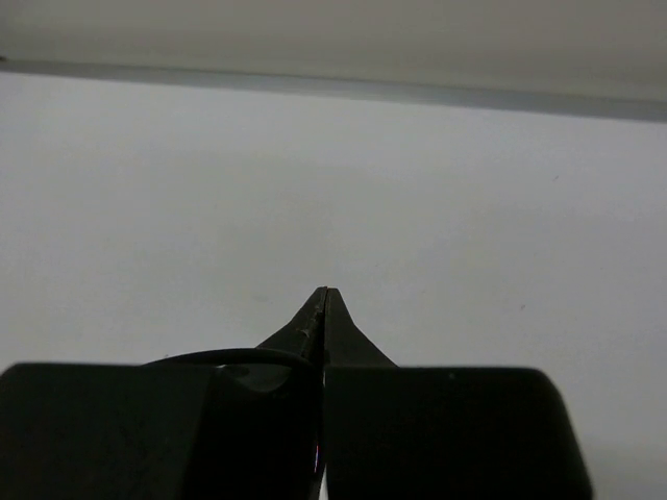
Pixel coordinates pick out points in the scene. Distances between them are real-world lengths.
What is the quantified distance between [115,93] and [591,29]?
465mm

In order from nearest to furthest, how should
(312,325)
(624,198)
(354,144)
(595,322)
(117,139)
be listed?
(312,325), (595,322), (624,198), (354,144), (117,139)

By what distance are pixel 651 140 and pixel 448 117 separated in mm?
163

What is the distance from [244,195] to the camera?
1.163 feet

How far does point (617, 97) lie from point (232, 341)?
0.383m

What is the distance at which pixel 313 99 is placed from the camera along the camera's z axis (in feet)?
1.313

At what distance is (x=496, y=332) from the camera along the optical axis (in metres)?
0.272

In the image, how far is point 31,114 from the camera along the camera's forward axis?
0.447 meters

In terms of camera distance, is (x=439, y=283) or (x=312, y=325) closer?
(x=312, y=325)

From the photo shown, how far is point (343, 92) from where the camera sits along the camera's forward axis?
0.399m

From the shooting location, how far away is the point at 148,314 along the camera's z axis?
1.026 feet

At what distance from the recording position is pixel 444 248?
0.306 meters

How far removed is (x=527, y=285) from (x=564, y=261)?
0.033 m

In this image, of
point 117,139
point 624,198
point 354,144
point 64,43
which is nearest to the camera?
point 624,198

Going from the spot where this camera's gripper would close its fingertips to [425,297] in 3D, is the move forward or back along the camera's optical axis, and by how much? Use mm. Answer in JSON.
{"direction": "forward", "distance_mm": 141}

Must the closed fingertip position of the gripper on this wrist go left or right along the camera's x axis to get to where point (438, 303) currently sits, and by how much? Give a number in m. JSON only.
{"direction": "right", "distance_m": 0.073}

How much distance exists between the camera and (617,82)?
354 millimetres

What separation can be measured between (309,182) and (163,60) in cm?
26.6

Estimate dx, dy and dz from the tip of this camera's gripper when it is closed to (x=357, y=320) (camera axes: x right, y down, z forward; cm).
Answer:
(1.7, 3.3, 14.0)

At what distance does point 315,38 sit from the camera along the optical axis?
0.389 m

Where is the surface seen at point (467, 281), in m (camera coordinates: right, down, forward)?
(0.089, 0.025, 0.291)

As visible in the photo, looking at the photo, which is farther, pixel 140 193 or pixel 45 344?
pixel 140 193

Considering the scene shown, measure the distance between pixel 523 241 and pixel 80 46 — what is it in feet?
1.750

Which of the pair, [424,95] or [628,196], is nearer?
[628,196]

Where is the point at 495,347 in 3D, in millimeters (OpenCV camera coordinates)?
(100, 66, 268)

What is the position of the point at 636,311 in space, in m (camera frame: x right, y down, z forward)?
(0.193, 0.043, 0.266)

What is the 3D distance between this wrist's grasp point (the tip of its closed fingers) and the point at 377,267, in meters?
0.160
